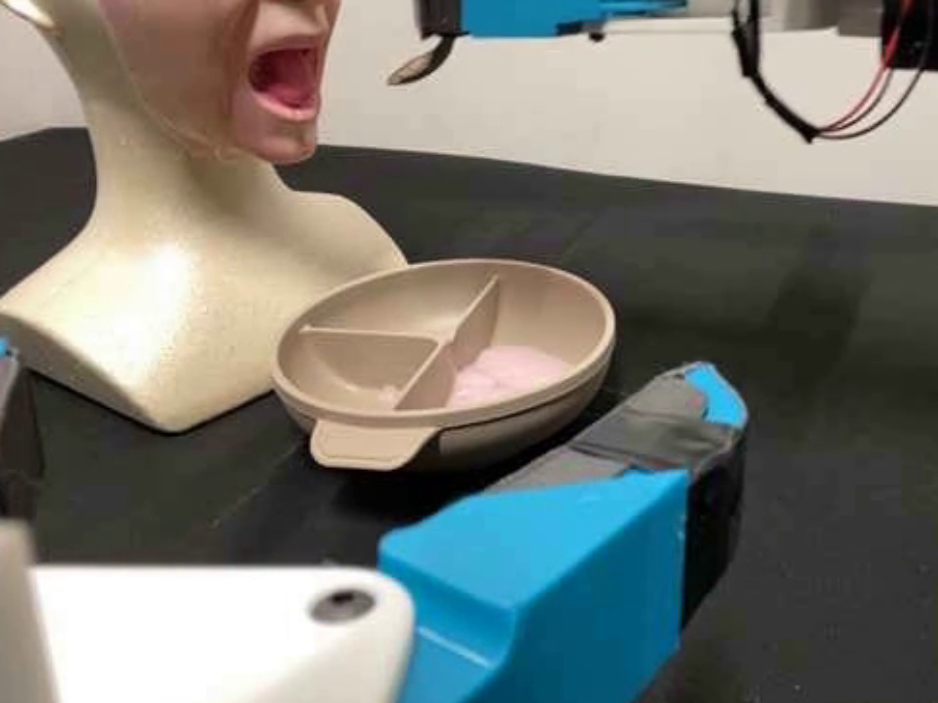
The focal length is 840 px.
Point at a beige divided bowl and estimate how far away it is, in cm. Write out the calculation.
Pixel: (367, 365)
Edge pixels: (275, 365), (606, 365)
Size in pixels = 606 - 275 = 331 px
Actual size: about 15.9 cm
Distance from the camera = focal length * actual size / size in pixels = 840 * 15.9 / 331 = 40.4 cm
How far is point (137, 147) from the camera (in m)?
0.447
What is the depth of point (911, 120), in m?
0.647
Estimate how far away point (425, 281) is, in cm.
49.1
